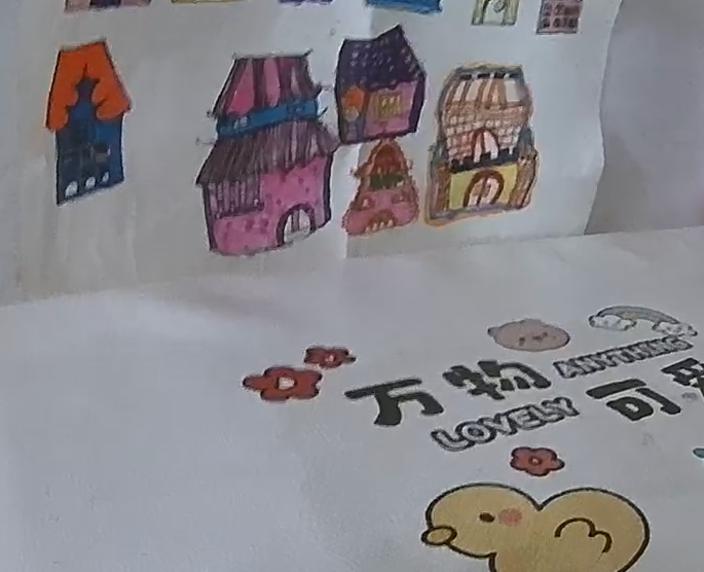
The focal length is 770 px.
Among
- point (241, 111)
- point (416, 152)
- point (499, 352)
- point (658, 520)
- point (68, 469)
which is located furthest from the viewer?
point (416, 152)

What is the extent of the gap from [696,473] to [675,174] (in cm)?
38.0

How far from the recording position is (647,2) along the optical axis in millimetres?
508

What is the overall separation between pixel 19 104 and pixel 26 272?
8.7cm

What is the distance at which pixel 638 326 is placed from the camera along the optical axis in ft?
1.261

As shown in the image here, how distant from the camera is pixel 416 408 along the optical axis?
295 mm

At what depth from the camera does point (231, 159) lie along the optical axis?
1.364 feet

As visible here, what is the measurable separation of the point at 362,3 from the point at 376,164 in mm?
96

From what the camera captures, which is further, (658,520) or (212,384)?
(212,384)

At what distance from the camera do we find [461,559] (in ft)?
0.693

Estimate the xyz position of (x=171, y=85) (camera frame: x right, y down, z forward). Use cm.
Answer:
(-9.5, -10.6, 38.8)

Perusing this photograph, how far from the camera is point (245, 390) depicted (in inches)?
12.06

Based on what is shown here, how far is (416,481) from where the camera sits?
249 mm

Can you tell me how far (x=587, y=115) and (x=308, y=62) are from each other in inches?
8.32

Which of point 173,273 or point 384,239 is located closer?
point 173,273

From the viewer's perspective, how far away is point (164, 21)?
1.225ft

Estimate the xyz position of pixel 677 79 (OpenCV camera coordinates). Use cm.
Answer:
(24.5, -16.7, 54.5)

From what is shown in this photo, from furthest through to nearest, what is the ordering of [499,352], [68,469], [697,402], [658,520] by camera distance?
[499,352] > [697,402] > [68,469] > [658,520]

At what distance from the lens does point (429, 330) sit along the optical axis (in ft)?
1.205

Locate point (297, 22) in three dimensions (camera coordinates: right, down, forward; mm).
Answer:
(-32, -144, 404)

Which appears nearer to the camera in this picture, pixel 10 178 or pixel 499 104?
pixel 10 178

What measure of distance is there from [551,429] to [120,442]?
16.1 centimetres

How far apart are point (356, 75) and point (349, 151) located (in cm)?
4.5
